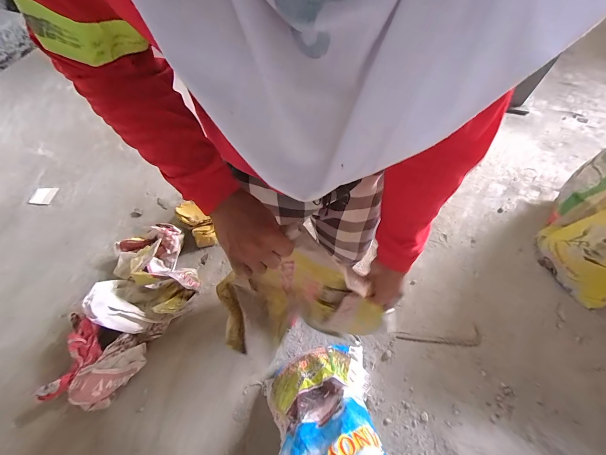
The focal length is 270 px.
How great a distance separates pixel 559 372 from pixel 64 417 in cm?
174.3

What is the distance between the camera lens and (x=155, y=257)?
1.167 m

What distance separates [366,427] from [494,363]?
2.303ft

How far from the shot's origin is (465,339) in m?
1.061

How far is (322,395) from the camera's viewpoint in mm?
758

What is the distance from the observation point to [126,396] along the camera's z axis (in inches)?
37.31

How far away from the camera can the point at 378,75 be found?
0.593ft

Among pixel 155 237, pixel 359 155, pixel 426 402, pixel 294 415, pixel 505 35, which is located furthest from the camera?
pixel 155 237

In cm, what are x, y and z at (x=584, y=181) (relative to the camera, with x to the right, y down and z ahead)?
(120.9, -19.6, 115.7)

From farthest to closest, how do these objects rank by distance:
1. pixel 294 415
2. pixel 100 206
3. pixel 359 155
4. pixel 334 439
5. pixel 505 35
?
pixel 100 206
pixel 294 415
pixel 334 439
pixel 359 155
pixel 505 35

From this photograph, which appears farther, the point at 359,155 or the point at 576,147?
the point at 576,147

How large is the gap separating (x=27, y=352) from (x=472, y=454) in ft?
5.403

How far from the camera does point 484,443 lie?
2.841 feet

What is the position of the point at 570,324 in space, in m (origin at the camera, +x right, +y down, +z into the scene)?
(1.040, 0.378, 1.047)

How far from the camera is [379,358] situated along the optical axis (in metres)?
1.022

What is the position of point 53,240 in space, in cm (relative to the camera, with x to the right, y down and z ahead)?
(-120.7, 6.1, 130.0)

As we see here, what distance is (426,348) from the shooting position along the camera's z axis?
3.397ft

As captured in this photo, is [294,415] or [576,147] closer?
[294,415]

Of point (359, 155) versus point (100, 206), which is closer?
point (359, 155)

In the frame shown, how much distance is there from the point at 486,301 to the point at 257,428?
1031 mm

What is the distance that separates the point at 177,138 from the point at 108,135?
1.642m

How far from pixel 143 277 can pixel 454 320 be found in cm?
129.6

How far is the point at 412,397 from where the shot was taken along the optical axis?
961mm
